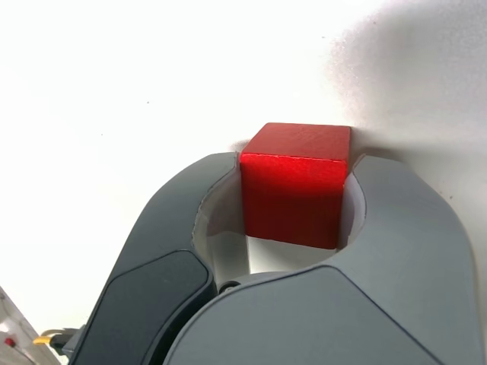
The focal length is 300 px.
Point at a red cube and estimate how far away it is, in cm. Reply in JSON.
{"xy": [294, 193], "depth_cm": 11.1}
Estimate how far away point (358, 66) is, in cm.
12.2
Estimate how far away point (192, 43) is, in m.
0.14
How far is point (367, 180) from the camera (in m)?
0.09
